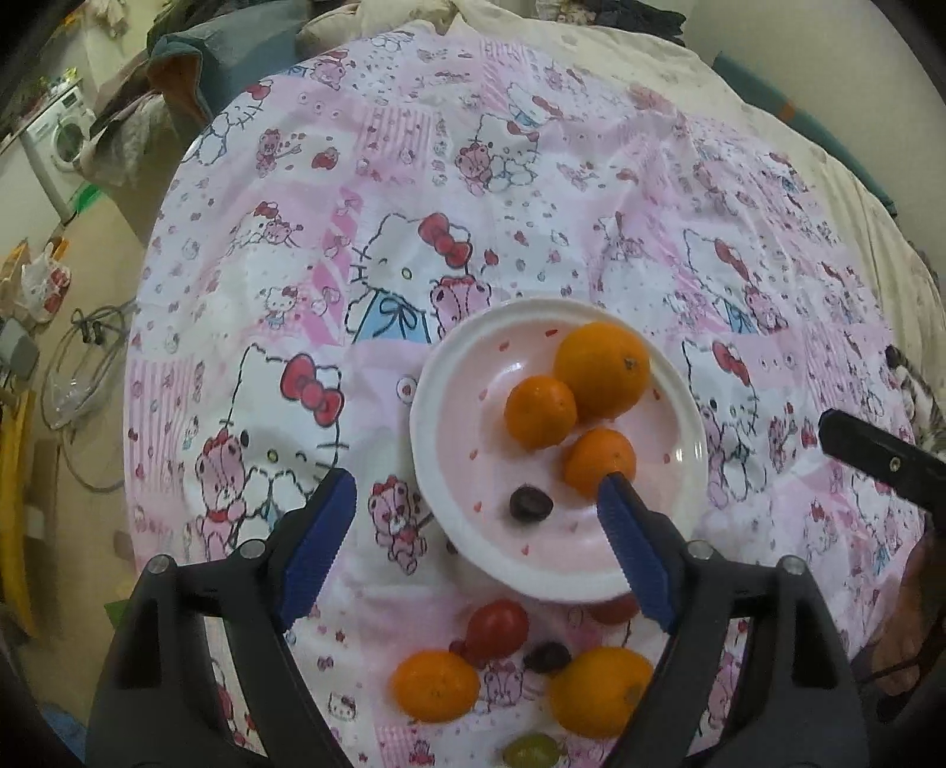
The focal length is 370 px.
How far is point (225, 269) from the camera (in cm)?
22.7
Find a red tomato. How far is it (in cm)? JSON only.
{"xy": [496, 629], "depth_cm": 15.4}
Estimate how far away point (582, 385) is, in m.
0.21
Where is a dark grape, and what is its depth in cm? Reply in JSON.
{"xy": [530, 503], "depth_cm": 19.2}
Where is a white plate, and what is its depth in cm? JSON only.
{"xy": [431, 448], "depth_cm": 19.1}
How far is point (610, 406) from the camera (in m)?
0.21
